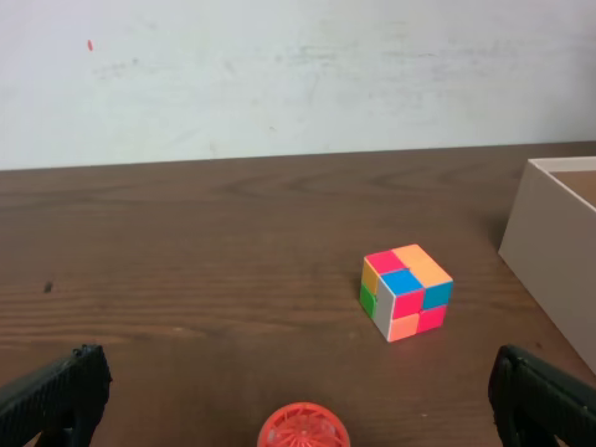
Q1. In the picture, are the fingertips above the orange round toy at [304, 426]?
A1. yes

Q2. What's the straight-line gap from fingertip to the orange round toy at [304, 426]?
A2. ~157 mm

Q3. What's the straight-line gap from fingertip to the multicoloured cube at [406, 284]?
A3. ~213 mm

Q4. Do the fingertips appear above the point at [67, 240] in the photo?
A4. no

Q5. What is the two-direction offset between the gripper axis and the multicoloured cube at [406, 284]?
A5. 83 mm right, 95 mm down

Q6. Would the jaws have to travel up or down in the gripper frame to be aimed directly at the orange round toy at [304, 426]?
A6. down

